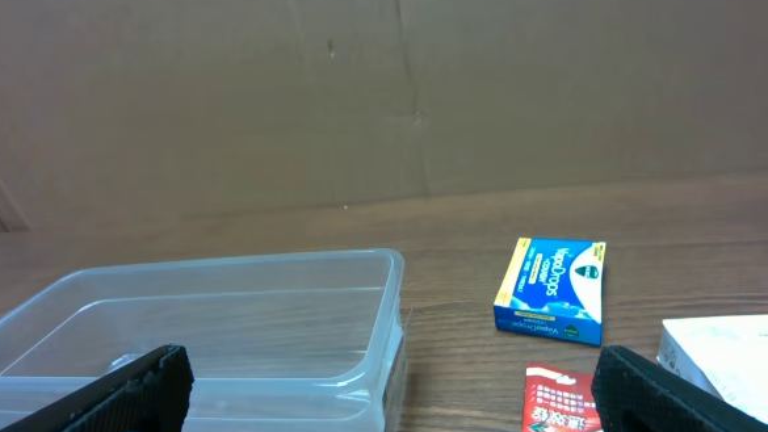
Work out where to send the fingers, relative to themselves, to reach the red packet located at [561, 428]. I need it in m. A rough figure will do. 0.10 meters to the right, 0.14 meters down and 0.10 meters forward
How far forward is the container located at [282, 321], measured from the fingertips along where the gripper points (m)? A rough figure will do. approx. 0.22 meters
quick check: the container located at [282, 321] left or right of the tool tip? left
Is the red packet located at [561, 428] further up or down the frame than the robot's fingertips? down
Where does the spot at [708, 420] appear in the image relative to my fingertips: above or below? below
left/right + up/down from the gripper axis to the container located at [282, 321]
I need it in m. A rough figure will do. 0.09 meters to the left and 0.16 meters down
